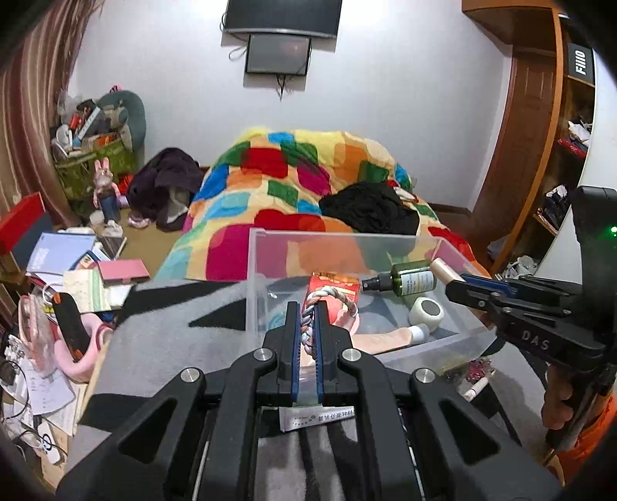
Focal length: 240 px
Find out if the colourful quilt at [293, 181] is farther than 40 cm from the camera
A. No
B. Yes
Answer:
B
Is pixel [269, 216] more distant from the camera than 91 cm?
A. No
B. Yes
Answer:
A
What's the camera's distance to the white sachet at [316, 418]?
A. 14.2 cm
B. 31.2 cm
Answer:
A
